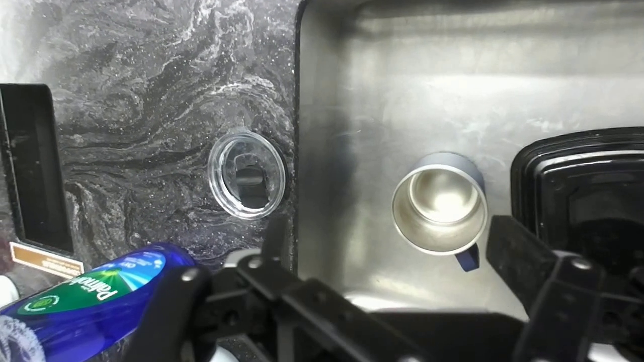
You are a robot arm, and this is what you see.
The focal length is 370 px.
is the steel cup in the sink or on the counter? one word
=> sink
For this photo, is the spot at pixel column 371, row 278 or the spot at pixel column 273, row 98 closer to the camera?
=> The spot at pixel column 273, row 98
The dark blue steel cup at column 438, row 236 closer than 60 centimeters to the lens?
=> Yes
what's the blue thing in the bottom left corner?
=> a bottle of palmolive dish soap
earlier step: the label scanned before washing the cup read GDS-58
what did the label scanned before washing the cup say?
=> GDS-58
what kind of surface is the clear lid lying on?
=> a dark marbled countertop
Taking 20 centimeters as the threshold, is the spot at pixel column 176, row 171 beyond it from the camera?
=> Yes
